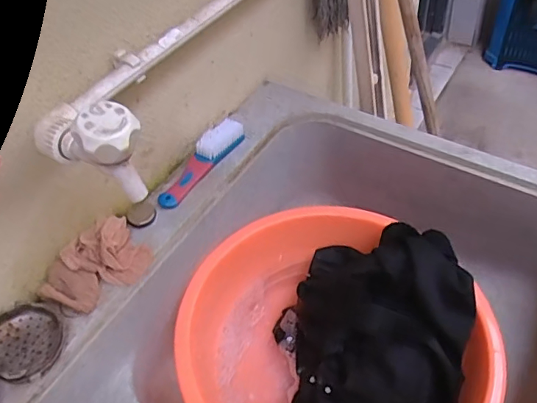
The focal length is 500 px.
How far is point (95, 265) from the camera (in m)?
0.52
